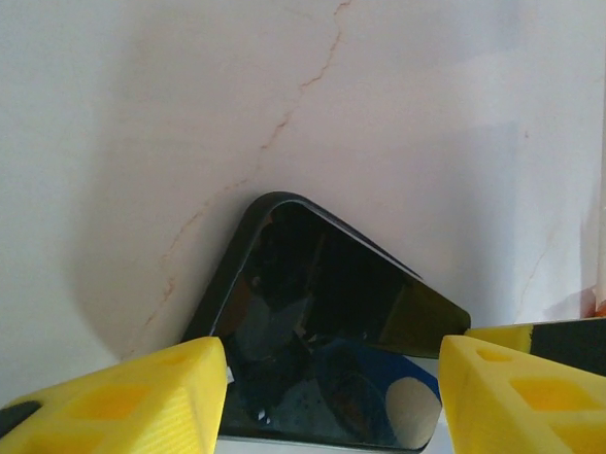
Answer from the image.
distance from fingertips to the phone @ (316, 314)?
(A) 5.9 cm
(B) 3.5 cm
B
